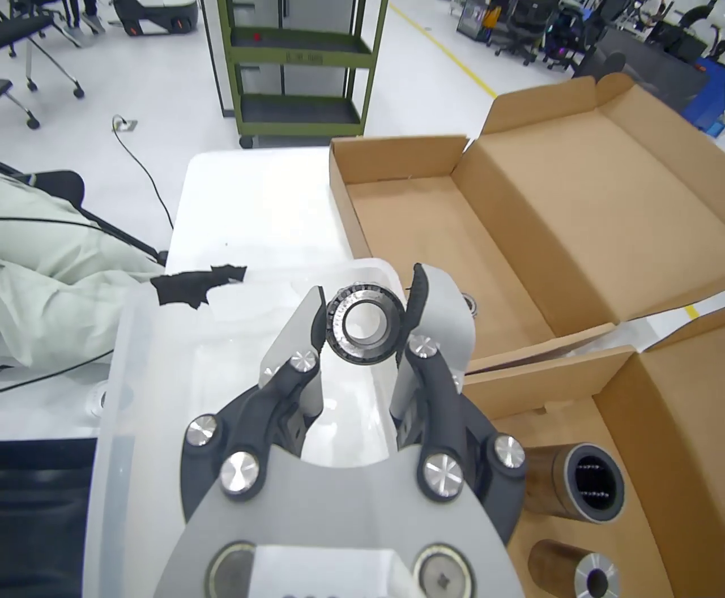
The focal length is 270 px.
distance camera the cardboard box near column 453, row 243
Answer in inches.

about 13.9 in

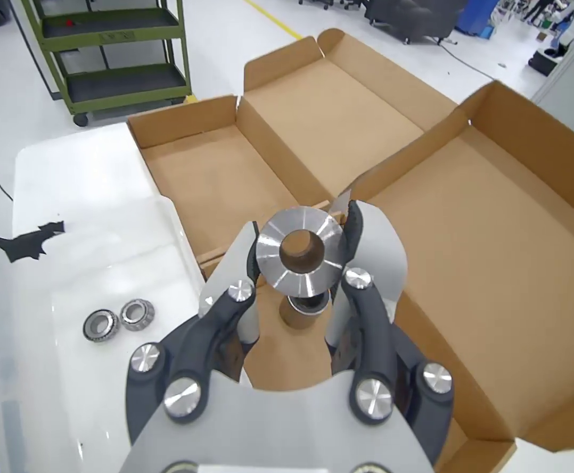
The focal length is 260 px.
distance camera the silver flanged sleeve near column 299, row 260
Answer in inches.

about 4.7 in

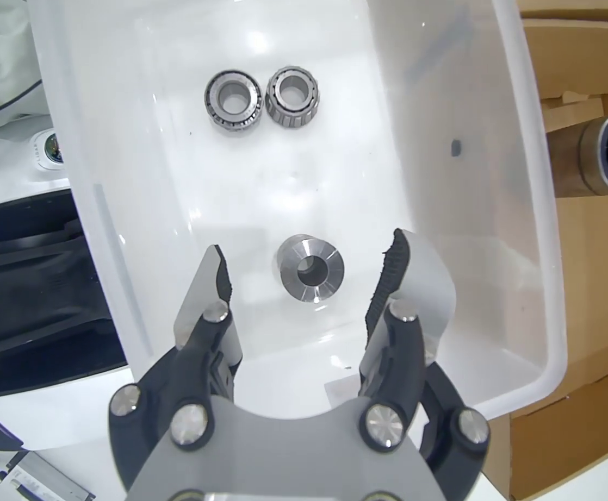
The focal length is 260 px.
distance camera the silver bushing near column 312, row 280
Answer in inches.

about 6.0 in

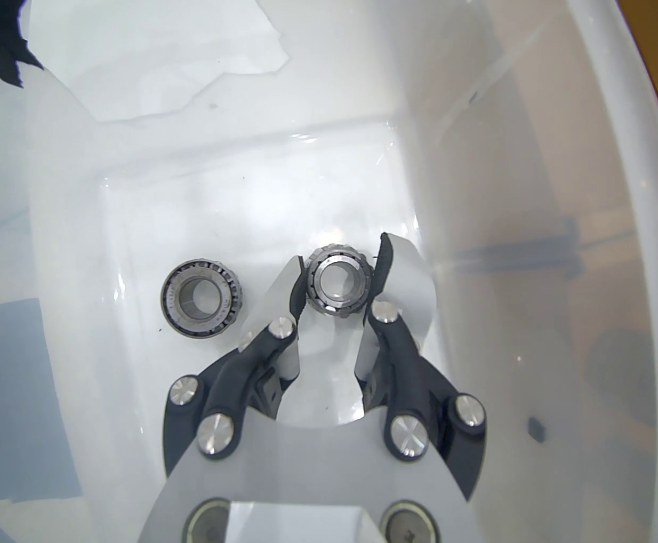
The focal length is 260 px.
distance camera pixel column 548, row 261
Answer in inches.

about 2.9 in

